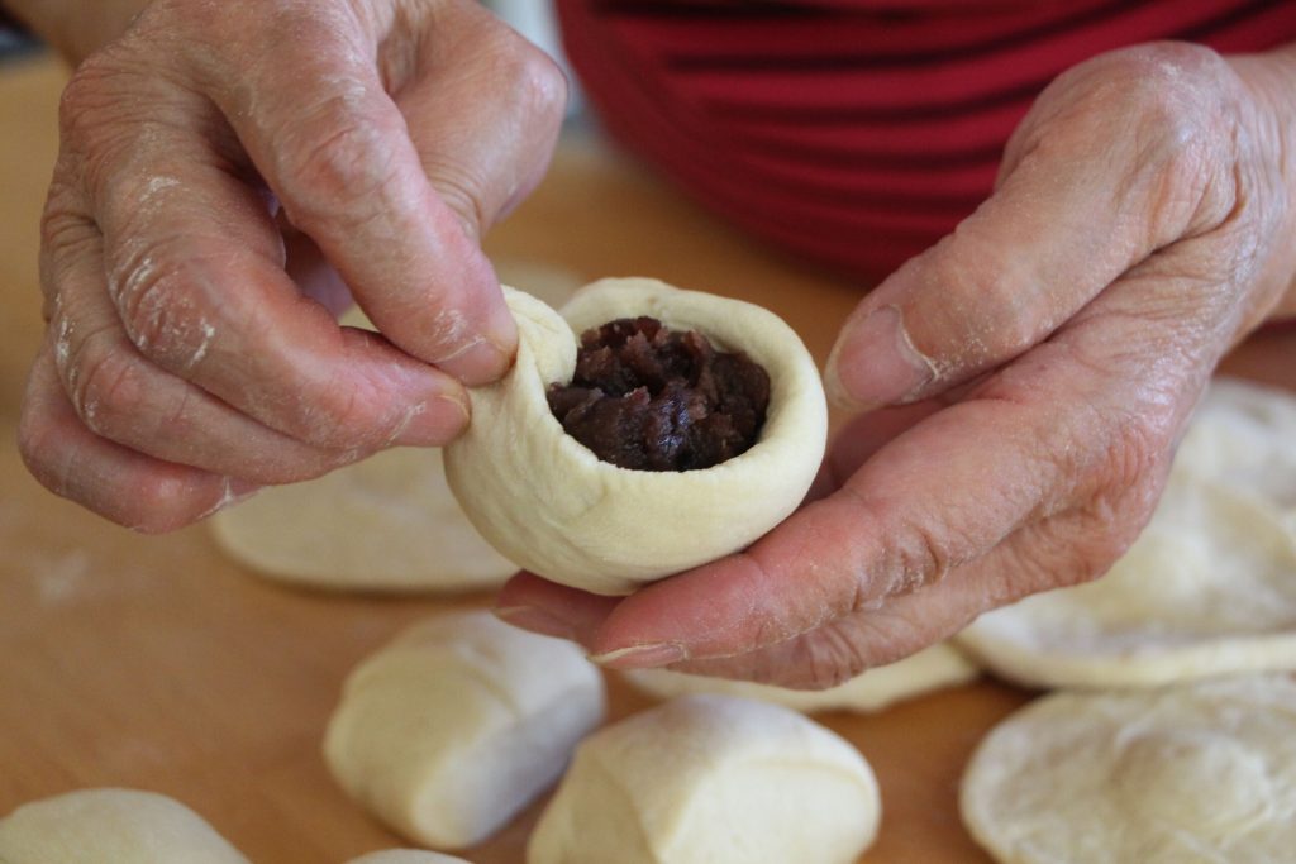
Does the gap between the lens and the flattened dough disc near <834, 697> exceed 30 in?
no

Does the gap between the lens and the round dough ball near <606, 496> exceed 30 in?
no

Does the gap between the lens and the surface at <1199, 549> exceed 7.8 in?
yes

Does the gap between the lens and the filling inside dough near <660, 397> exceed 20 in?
no

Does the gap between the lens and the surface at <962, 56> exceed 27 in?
no

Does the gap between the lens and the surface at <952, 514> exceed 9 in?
yes

